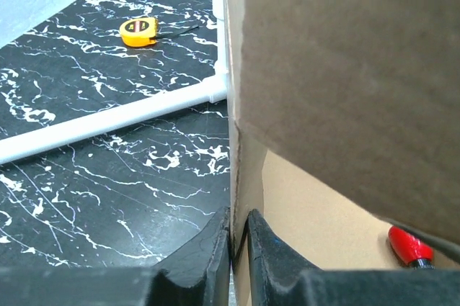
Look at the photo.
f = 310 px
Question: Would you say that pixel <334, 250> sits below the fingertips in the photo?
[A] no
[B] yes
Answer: B

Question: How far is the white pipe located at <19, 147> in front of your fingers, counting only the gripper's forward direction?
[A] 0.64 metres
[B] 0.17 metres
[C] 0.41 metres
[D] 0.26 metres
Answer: B

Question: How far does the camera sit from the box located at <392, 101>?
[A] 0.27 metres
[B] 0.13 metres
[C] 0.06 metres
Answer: C

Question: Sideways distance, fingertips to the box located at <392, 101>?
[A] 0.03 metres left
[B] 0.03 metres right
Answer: B

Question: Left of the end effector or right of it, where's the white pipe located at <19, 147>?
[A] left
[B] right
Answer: A

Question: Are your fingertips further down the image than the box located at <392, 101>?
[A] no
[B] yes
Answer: B

